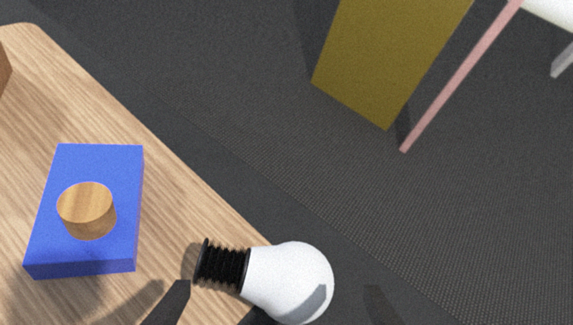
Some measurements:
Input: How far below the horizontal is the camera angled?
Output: About 48°
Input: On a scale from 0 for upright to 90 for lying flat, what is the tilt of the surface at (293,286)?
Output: About 59°
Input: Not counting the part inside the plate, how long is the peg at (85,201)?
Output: About 1.9 centimetres
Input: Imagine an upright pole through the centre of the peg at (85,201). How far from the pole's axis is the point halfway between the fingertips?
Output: About 10.5 centimetres
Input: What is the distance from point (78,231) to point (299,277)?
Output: About 11.3 centimetres
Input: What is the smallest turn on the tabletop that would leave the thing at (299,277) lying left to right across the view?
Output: About 7°
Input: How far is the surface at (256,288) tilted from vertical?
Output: About 35°
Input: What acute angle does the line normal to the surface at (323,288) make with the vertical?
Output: About 39°
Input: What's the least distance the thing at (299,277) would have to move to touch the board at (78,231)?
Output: About 3.4 centimetres
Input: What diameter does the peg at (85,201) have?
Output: About 2.4 centimetres
